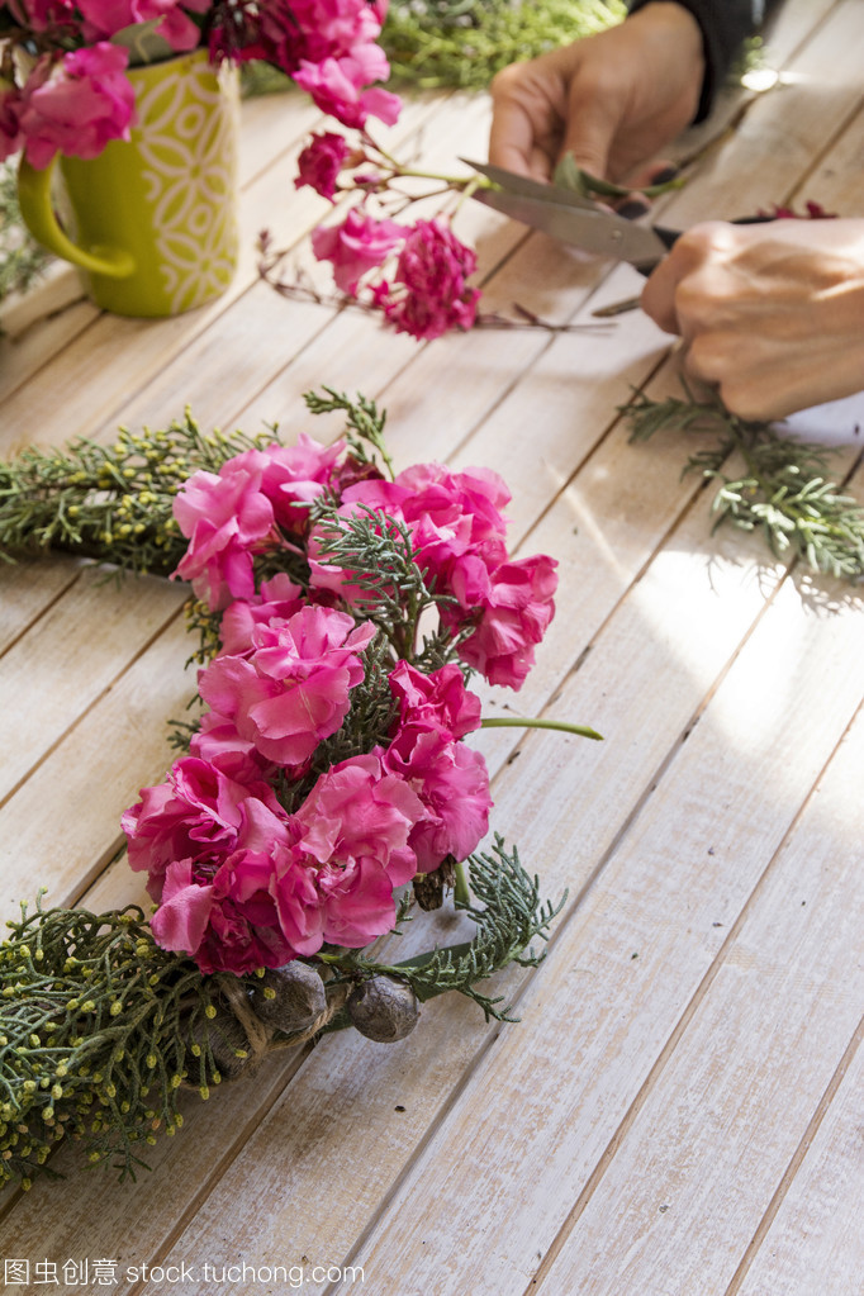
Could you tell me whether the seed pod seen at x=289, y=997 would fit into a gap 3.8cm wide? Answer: yes
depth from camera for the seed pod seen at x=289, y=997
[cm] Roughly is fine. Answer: I'd estimate 57cm.
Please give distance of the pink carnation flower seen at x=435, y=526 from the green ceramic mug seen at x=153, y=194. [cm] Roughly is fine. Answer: approx 27cm
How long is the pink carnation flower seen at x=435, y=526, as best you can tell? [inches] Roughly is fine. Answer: 3in end to end.
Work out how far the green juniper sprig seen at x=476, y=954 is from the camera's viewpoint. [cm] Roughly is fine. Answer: Somewhere near 61cm.
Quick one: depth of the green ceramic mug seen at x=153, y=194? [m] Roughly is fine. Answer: About 0.79m.
